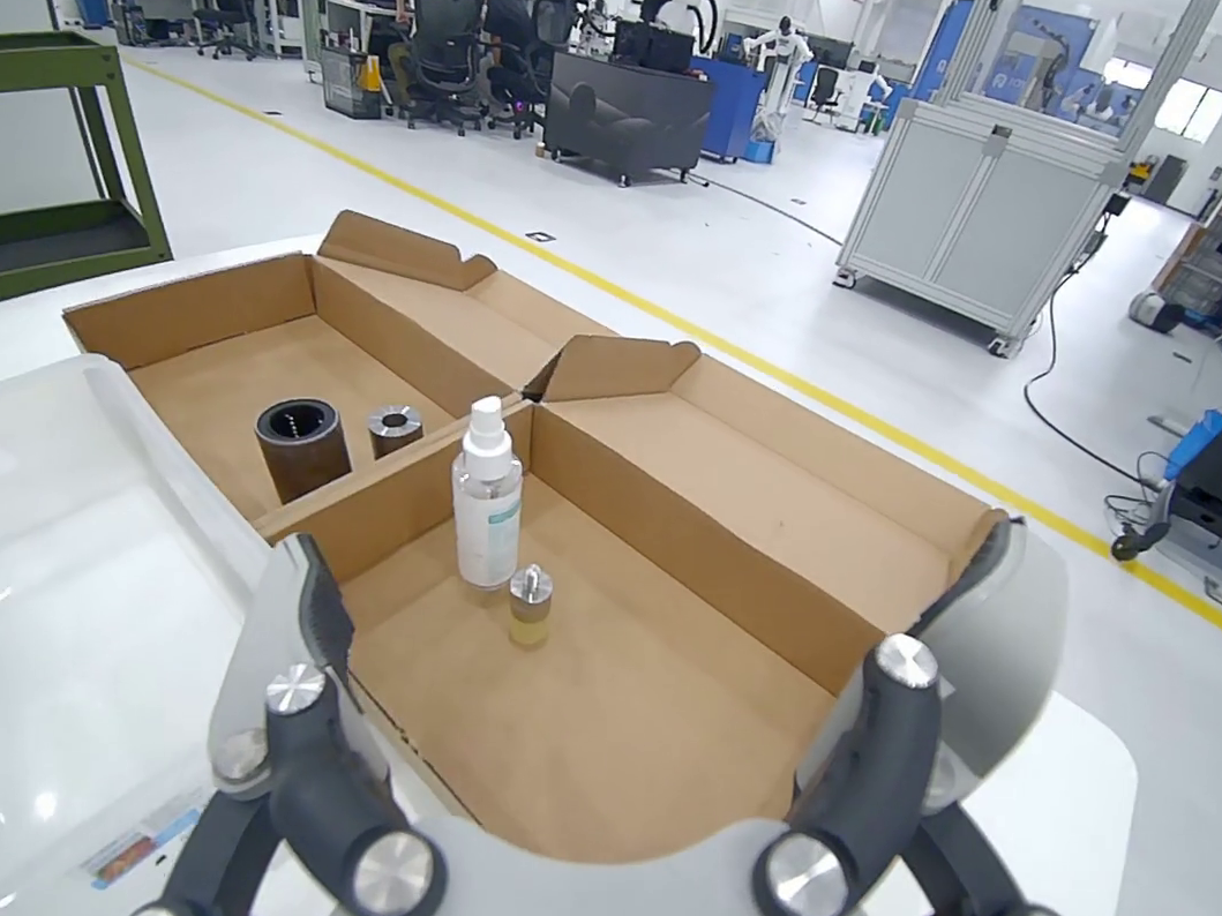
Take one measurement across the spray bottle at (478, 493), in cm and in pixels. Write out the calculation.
Real size ≈ 3.9 cm
Edge pixels: (452, 493), (522, 493)
Apparent size = 522 − 452 = 70 px
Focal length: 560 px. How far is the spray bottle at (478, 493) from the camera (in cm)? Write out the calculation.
Distance = focal length × real size ÷ apparent size = 560 × 3.9 ÷ 70 = 31.2 cm
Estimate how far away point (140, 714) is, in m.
0.283
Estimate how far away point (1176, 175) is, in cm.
469.7
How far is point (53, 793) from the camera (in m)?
0.249
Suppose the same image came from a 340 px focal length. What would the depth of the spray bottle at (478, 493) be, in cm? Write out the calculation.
Distance = focal length × real size ÷ apparent size = 340 × 3.9 ÷ 70 = 18.9 cm
